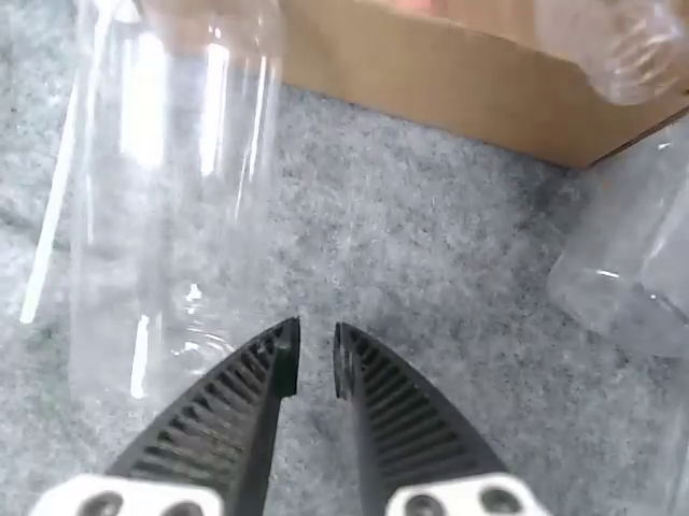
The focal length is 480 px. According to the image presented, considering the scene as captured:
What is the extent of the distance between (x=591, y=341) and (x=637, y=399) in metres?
0.023

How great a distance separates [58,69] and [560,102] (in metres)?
0.148

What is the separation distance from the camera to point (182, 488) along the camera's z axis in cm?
7.1

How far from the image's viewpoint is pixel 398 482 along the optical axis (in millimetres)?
82

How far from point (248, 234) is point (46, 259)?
0.187 feet

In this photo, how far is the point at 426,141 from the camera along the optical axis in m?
0.160

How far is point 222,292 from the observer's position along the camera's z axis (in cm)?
14.2

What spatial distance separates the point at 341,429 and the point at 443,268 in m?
0.058

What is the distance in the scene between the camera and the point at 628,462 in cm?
14.9

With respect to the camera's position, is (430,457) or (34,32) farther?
(34,32)

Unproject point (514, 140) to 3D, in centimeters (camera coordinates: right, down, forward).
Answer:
(5.1, -3.8, 15.4)

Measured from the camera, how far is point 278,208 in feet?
0.494

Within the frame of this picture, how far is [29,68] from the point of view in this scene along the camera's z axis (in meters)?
0.149

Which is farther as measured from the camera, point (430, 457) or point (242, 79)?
point (242, 79)

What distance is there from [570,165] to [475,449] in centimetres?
11.1

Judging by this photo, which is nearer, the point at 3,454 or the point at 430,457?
the point at 430,457

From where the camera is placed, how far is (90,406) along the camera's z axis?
5.32 inches

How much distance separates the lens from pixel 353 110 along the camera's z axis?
15.9 cm

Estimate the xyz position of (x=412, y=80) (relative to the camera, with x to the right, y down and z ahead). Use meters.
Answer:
(0.016, -0.050, 0.136)

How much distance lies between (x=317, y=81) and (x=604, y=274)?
4.37 inches

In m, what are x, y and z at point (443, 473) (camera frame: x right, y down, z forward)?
(0.015, 0.037, 0.083)
